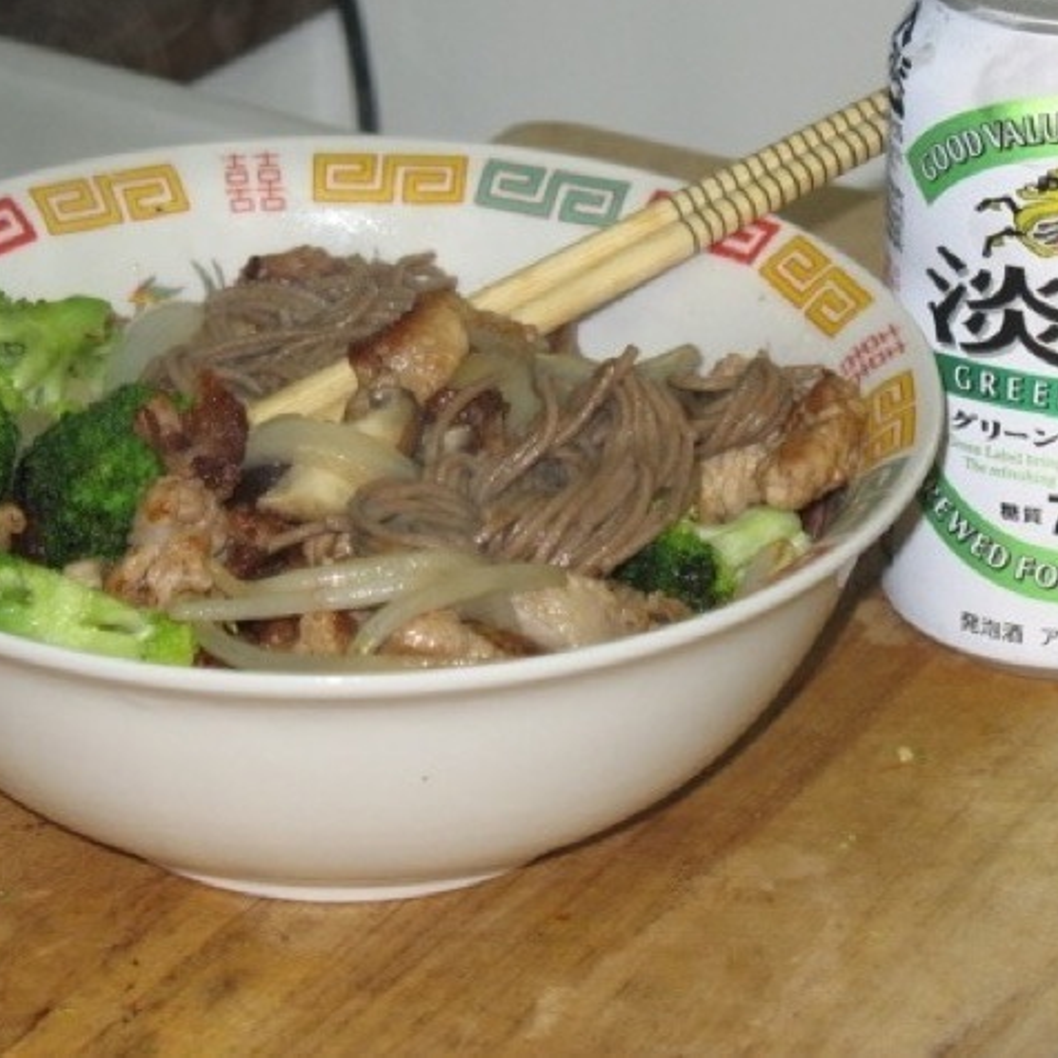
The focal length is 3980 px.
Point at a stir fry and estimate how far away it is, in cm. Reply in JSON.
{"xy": [338, 505], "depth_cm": 64.7}
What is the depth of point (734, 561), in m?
0.654
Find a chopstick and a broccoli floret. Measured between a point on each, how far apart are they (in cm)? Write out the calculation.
Chopstick: pixel (645, 241), depth ≈ 69.0 cm
Broccoli floret: pixel (70, 614), depth ≈ 61.0 cm
Difference across the image ≈ 10.9 cm
Depth difference = 69.0 − 61.0 = 8.0 cm
Total distance = √(difference across the image² + depth difference²) = √(10.9² + 8.0²) = 13.5 cm
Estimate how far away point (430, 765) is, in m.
0.583
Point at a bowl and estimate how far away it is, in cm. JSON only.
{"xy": [327, 734], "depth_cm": 57.7}
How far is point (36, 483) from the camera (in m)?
0.654
